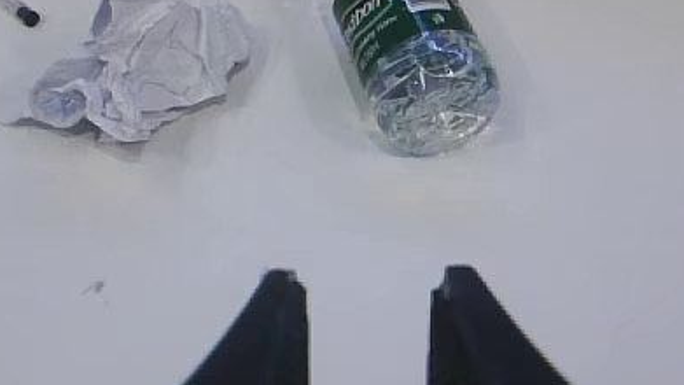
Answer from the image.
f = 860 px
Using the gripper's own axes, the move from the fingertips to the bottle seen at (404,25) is 0.9 inches right, 2.1 inches down and 10.9 inches forward.
